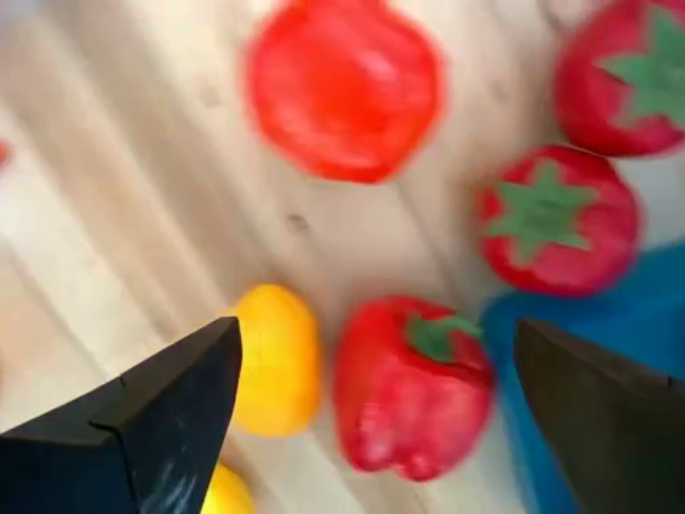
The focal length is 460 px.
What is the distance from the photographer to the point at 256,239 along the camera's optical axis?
247 mm

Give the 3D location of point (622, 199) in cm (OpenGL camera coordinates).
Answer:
(11.2, 2.3, -18.6)

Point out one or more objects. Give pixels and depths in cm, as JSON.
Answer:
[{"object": "red tomato", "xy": [344, 86], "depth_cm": 17.3}, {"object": "orange", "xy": [276, 356], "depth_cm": 21.4}, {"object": "red pepper", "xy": [413, 386], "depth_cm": 20.0}]

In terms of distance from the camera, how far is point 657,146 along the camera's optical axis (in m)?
0.179

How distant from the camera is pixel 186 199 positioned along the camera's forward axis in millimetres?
240

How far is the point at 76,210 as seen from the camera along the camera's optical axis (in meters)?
0.241

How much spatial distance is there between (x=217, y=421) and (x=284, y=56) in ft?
0.439

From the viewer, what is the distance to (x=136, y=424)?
6.1cm

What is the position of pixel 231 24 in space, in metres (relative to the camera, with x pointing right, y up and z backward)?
(-0.052, 0.109, -0.218)

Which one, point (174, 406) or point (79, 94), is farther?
point (79, 94)

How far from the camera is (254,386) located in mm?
215

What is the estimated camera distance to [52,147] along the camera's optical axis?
0.232m

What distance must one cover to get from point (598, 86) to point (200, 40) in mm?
175

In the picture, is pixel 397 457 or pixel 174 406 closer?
pixel 174 406

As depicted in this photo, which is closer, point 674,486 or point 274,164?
point 674,486

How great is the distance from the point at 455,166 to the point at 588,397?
0.173 m

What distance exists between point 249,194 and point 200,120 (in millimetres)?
43

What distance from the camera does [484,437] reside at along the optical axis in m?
0.282
